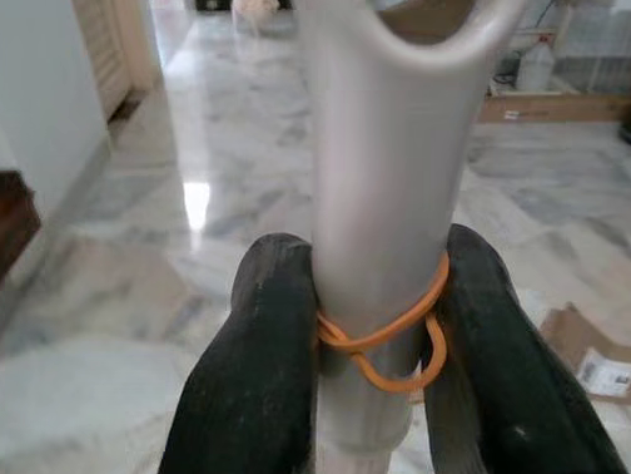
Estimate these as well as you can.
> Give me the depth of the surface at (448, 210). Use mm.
71 mm
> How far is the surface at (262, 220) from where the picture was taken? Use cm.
146.6 cm
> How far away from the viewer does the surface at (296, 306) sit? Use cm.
6.9 cm
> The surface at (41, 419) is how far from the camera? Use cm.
94.7 cm
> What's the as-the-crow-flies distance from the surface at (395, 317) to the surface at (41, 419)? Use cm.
105.9 cm
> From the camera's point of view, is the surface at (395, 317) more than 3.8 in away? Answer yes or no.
No
